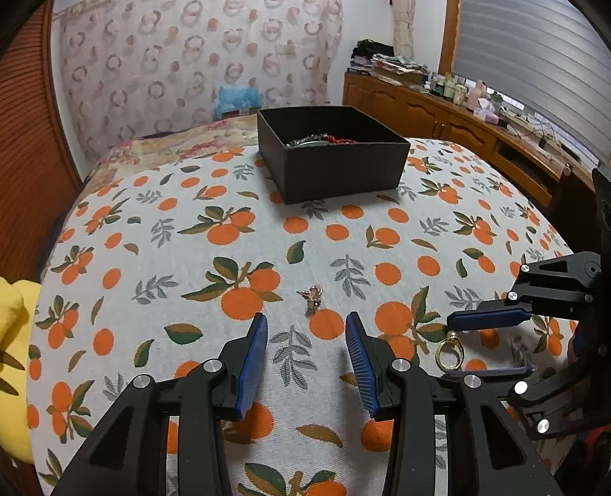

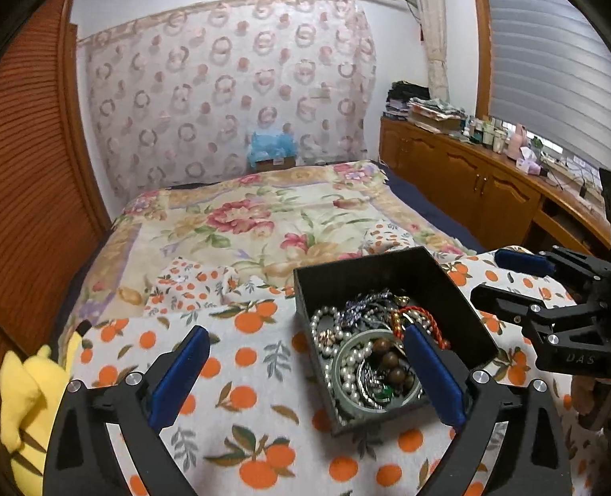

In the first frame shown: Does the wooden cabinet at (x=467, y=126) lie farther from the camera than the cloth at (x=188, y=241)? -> Yep
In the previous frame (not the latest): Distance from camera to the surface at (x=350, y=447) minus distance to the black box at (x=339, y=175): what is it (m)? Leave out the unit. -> -0.121
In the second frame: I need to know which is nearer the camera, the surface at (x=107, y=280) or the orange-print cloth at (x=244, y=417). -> orange-print cloth at (x=244, y=417)
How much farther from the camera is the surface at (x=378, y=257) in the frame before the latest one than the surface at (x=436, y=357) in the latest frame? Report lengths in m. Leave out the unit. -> 0.106
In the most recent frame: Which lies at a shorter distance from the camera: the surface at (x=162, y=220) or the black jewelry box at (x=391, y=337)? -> black jewelry box at (x=391, y=337)
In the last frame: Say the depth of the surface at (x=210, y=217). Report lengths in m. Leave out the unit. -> 0.968
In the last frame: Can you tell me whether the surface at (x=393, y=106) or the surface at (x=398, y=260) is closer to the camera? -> surface at (x=398, y=260)
